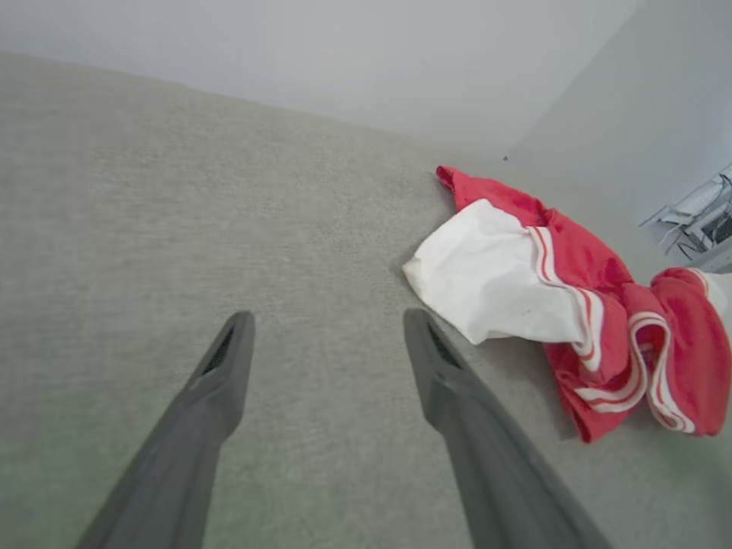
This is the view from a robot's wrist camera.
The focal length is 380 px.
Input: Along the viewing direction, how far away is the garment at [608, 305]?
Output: 222 mm.
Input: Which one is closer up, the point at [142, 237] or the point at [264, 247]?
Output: The point at [142, 237].
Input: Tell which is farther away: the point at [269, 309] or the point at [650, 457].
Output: The point at [650, 457].
